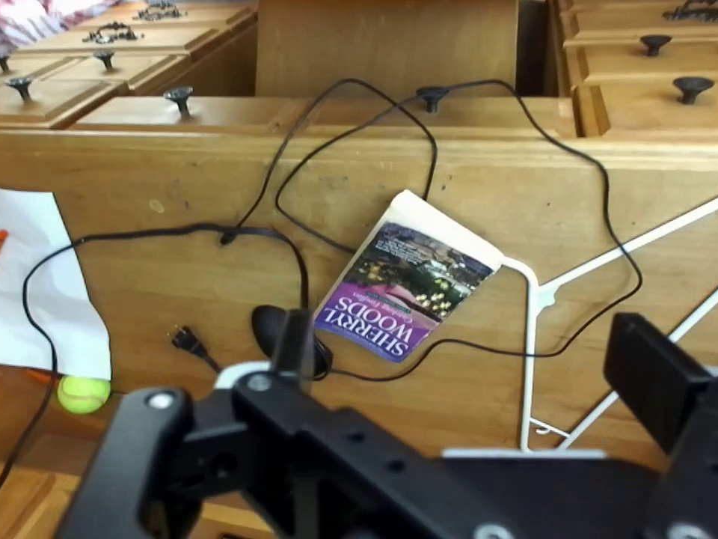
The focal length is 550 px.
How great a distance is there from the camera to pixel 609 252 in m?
0.466

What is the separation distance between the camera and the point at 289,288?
1.914 ft

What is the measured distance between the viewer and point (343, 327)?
551 millimetres

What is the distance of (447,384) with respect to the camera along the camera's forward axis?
0.614 meters

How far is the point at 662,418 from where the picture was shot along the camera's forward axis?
0.433ft

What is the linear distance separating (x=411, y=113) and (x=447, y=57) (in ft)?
1.062

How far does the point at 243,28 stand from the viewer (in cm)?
100.3

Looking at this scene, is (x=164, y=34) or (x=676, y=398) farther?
(x=164, y=34)

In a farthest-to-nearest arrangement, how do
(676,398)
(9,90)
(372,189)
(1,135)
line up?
(9,90) > (1,135) > (372,189) > (676,398)

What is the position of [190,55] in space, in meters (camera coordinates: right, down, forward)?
(-0.255, -0.323, 0.828)

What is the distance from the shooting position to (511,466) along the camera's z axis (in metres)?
0.094

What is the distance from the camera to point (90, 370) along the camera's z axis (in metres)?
0.733

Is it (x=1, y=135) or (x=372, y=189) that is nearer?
(x=372, y=189)

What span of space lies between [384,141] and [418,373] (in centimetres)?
27.7

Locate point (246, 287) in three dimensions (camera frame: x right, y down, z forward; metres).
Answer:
(-0.123, 0.020, 0.600)

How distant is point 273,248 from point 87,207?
21.1 cm

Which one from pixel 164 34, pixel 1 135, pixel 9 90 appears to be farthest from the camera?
pixel 164 34

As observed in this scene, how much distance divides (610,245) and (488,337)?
15.3 cm

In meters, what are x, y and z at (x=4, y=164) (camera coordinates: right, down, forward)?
(-0.374, -0.111, 0.577)

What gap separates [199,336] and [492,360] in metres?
0.350

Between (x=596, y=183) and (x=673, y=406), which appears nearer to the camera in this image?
(x=673, y=406)

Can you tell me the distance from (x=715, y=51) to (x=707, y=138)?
295mm

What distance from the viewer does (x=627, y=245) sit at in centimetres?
45.8
